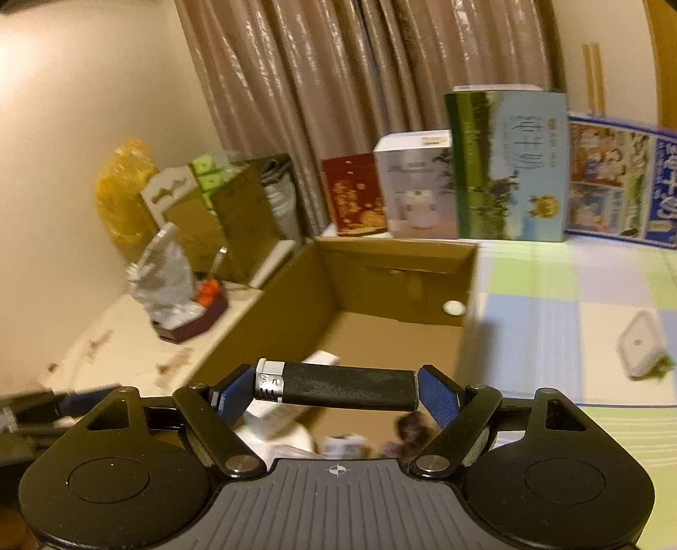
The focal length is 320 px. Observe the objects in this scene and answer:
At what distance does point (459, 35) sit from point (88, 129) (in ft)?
5.725

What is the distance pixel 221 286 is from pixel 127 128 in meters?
1.107

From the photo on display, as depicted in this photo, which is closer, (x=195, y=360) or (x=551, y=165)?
(x=551, y=165)

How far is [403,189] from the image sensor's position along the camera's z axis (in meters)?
0.568

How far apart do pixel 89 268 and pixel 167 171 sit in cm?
61.6

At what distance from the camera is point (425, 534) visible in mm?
36

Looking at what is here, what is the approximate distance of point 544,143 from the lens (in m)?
0.411

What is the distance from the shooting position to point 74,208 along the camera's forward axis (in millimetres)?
1128

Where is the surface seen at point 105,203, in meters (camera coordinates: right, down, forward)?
(-1.084, -0.348, 1.193)

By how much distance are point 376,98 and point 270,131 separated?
0.653 meters

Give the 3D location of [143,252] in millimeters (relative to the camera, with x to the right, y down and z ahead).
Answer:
(-941, -121, 1360)

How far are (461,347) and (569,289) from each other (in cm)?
31.7

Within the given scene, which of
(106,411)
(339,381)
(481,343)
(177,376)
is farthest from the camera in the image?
(177,376)

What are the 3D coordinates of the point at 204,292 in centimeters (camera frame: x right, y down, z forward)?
(-47.9, 5.9, 108.5)

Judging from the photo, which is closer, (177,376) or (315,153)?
(177,376)

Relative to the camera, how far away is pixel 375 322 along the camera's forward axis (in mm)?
458

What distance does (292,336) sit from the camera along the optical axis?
402 millimetres

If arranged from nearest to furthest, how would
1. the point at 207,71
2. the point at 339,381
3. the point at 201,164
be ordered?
the point at 339,381
the point at 201,164
the point at 207,71

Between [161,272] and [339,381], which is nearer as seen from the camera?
[339,381]

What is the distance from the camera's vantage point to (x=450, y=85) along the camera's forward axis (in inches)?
46.69

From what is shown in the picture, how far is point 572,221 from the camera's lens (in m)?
0.495

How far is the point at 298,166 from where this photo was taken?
163.8cm

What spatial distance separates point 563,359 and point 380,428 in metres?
0.243
